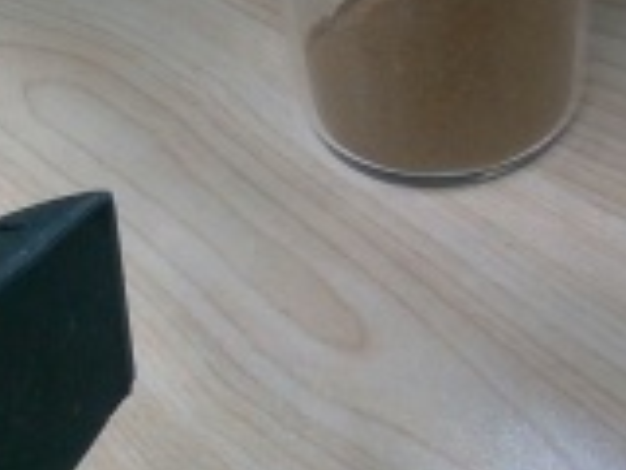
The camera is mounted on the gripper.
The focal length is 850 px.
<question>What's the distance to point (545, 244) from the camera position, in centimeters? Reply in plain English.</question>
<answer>Around 20.8 centimetres.</answer>
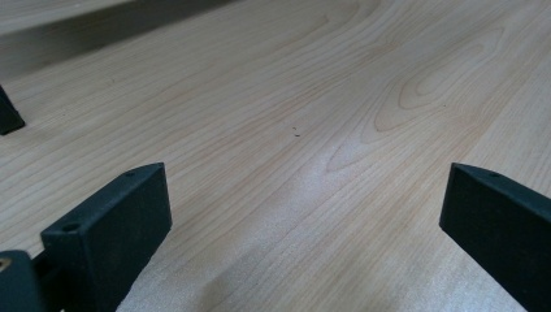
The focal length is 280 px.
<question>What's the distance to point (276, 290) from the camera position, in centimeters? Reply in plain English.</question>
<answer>Around 12.2 centimetres.</answer>
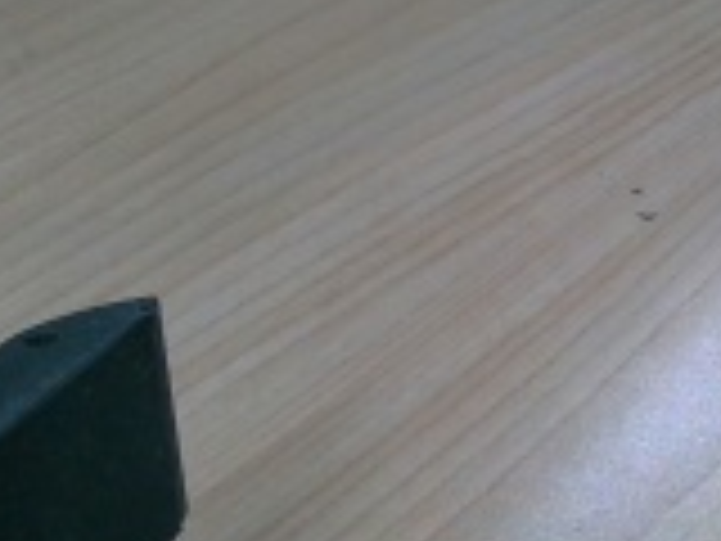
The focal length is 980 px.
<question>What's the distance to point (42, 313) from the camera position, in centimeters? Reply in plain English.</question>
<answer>Around 18.9 centimetres.</answer>
